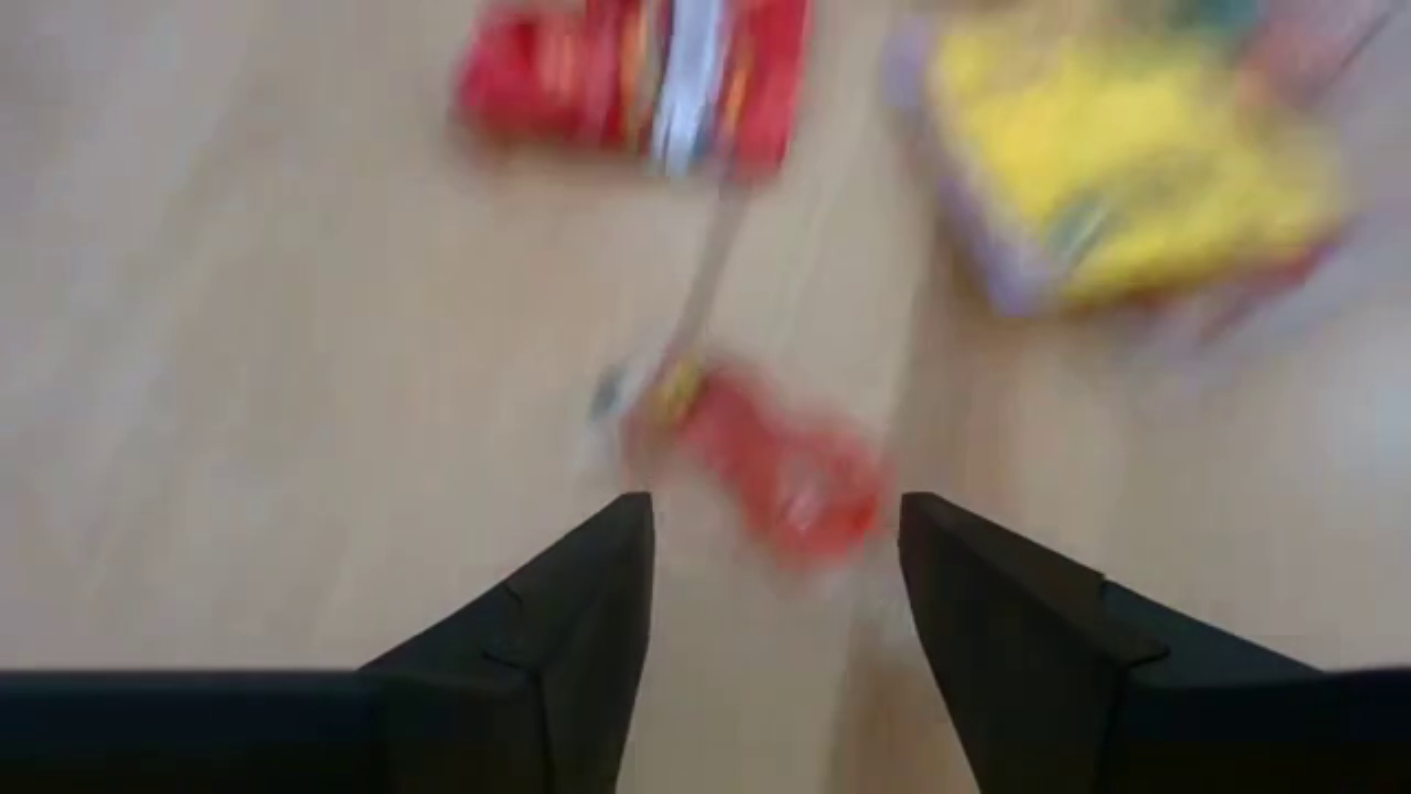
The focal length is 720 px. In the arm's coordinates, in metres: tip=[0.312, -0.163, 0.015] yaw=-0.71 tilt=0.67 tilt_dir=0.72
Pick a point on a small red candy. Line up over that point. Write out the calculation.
Small red candy: pixel (770, 459)
Going straight down, the gripper lands at: (747, 552)
Gap right in the image ≈ 0.005 m
Gap up in the image ≈ 0.019 m
Image right, in the arm's axes = (cos(yaw), sin(yaw)) = (cos(-0.71), sin(-0.71)) = (0.758, -0.652)
Image up, in the arm's axes = (-sin(yaw), cos(yaw)) = (0.652, 0.758)
Move = gap right × image right + gap up × image up = 0.005 × (0.758, -0.652) + 0.019 × (0.652, 0.758) = (0.016, 0.011) m
Goal = tip + move = (0.312, -0.163) + (0.016, 0.011) = (0.328, -0.152) m
Distance to move = √(0.016² + 0.011²) = 0.019 m
Lined up before the move (within 0.02 m)? 0.019 < 0.02, so yes
